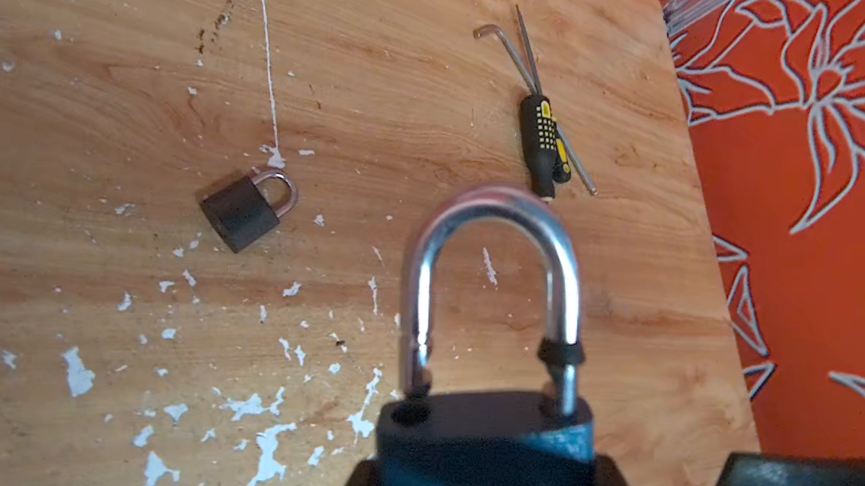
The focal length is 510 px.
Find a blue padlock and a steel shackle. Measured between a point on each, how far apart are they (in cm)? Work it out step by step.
Blue padlock: at (485, 460), depth ≈ 8.1 cm
Steel shackle: at (490, 202), depth ≈ 8.7 cm
Gap in the image plane ≈ 3.8 cm
Depth gap = 8.7 − 8.1 = 0.6 cm
Distance = √(gap in the image plane² + depth gap²) = √(3.8² + 0.6²) = 3.8 cm
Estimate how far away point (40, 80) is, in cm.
25.2
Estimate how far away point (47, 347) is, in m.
0.225
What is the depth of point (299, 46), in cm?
35.2
